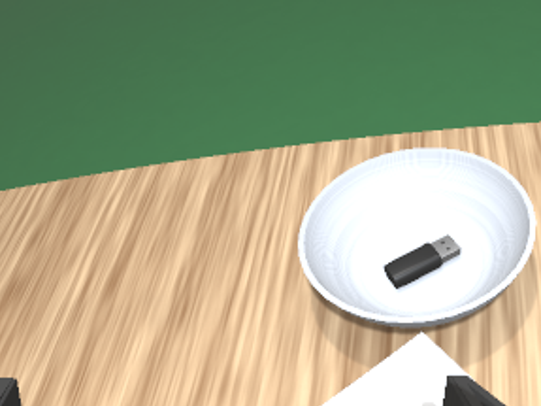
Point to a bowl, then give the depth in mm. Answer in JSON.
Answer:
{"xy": [408, 219], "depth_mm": 357}

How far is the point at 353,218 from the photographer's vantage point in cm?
35.5

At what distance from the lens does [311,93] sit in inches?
72.58

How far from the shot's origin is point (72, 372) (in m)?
0.349

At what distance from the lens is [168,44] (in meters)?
2.378

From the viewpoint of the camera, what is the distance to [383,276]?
1.094ft

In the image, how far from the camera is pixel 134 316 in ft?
1.209
